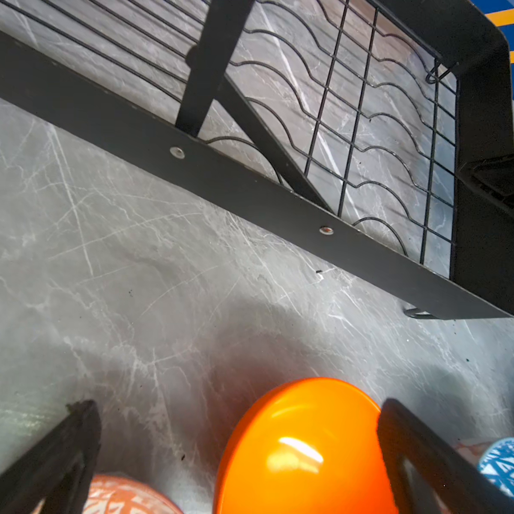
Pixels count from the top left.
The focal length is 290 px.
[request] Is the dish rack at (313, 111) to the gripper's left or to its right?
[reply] right
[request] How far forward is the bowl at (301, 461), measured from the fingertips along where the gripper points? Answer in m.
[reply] 0.039 meters
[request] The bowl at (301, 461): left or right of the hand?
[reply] right
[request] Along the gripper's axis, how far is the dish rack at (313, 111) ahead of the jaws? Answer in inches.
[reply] 8.9 inches
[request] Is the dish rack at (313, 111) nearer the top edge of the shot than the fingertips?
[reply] yes
